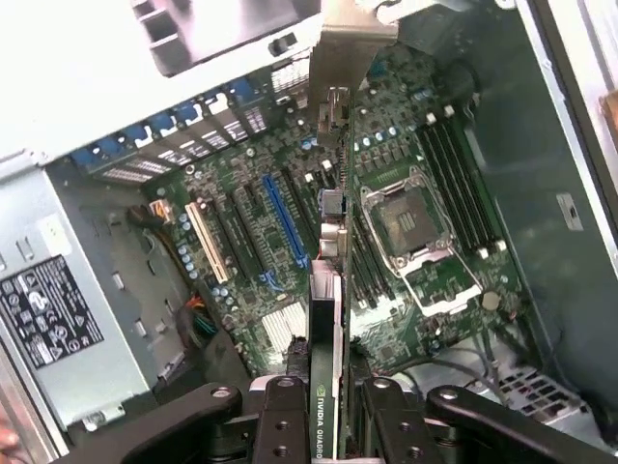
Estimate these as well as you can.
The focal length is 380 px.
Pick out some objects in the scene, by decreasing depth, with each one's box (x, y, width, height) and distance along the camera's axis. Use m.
1. green computer motherboard: [145, 46, 376, 330], 0.393 m
2. black plastic part: [268, 33, 29, 24], 0.238 m
3. black plastic part: [308, 295, 27, 54], 0.132 m
4. black plastic part: [363, 377, 81, 87], 0.082 m
5. black plastic part: [56, 384, 185, 80], 0.082 m
6. black plastic part: [427, 386, 189, 78], 0.081 m
7. black plastic part: [252, 377, 59, 87], 0.080 m

